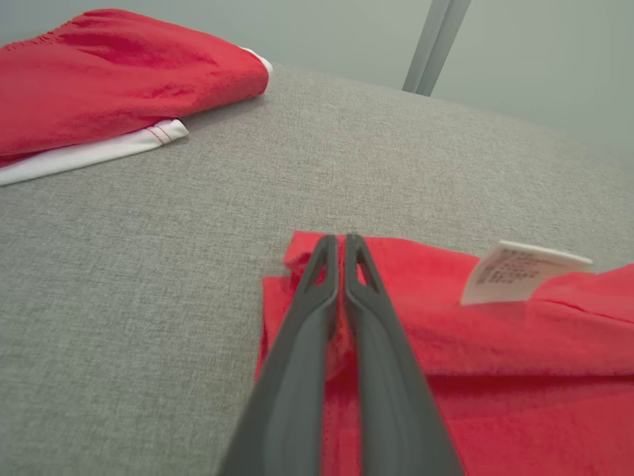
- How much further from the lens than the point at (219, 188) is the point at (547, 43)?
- around 39.5 centimetres
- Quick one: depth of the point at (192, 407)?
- around 11.6 centimetres
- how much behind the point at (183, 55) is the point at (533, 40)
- around 36.8 centimetres
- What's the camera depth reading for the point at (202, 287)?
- around 14.3 centimetres
